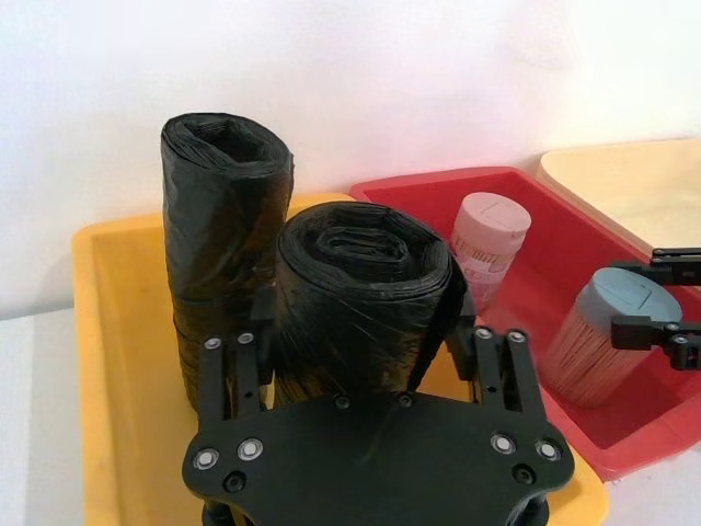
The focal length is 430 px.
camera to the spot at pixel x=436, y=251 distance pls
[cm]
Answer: 14.5
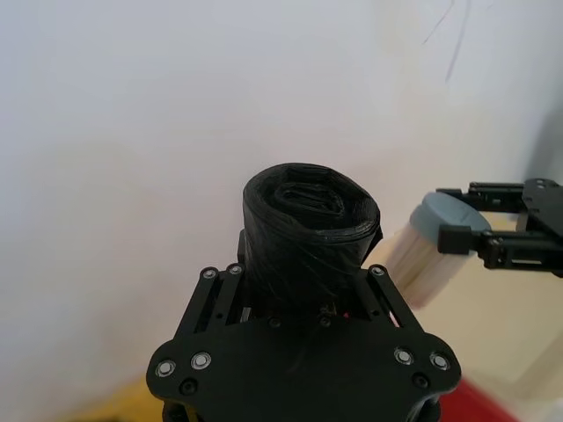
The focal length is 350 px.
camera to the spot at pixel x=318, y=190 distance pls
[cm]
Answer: 14.8
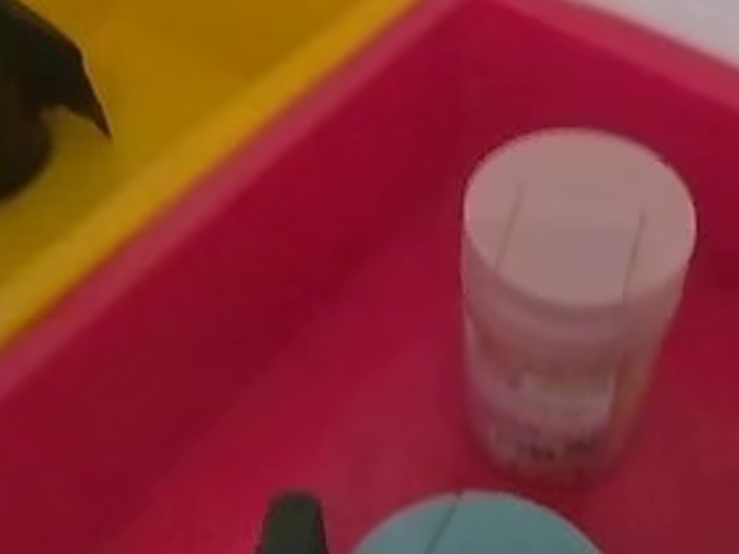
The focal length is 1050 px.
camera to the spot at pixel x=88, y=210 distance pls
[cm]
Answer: 33.1
